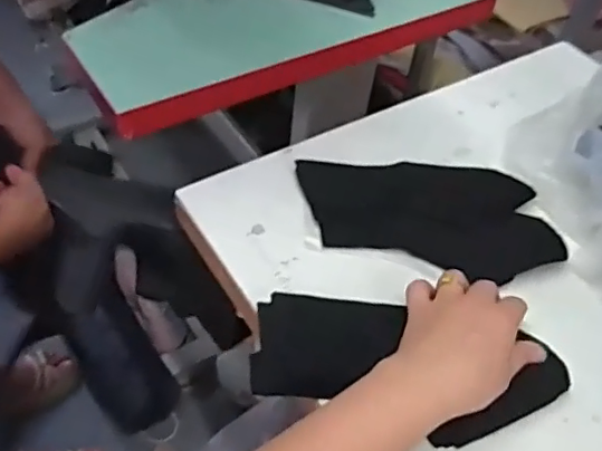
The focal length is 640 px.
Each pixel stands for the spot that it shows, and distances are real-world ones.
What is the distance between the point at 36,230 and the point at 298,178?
9.55 inches

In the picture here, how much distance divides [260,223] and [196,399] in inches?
28.59

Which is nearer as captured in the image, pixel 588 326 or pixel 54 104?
pixel 588 326

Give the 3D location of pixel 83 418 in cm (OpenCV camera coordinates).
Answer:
(-40.3, 35.6, 118.7)

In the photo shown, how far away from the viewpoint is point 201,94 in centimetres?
67.8

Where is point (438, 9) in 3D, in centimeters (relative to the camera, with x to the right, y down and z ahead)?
(17.4, -27.3, 81.2)

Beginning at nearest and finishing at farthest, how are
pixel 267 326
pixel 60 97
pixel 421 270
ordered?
1. pixel 267 326
2. pixel 421 270
3. pixel 60 97

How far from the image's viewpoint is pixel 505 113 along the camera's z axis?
0.69m

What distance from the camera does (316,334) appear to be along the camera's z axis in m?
0.48

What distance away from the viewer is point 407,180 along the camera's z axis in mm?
605

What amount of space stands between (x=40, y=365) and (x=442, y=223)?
86.4 cm

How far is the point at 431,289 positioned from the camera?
0.48 meters

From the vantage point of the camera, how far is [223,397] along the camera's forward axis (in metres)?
1.21

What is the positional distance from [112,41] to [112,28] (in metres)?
0.02

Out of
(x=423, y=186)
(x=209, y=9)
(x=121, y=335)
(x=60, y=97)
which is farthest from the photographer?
(x=60, y=97)

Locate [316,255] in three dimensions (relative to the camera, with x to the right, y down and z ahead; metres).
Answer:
(0.013, 0.026, 0.554)

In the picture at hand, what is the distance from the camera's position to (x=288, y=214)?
0.58 m

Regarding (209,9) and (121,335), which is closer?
(209,9)

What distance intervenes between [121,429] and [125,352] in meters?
0.14

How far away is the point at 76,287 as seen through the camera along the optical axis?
2.092 ft

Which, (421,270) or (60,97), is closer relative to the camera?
(421,270)

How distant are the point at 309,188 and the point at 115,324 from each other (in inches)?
27.66

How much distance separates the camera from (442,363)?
40.4 centimetres
